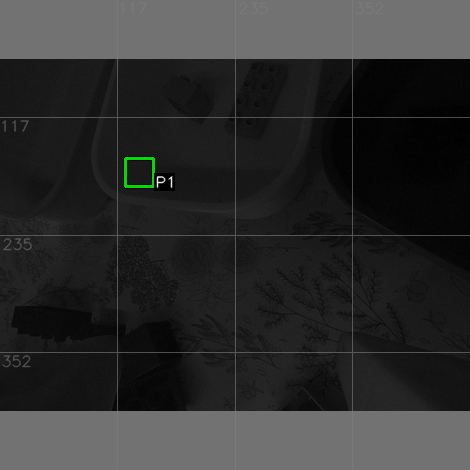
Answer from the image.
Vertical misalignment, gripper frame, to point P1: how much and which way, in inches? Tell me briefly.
Offset is 0.4 inches up.
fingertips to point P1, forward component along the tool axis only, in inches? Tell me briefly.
Around 7.6 inches forward.
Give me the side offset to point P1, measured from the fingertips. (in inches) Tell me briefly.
3.0 inches to the left.
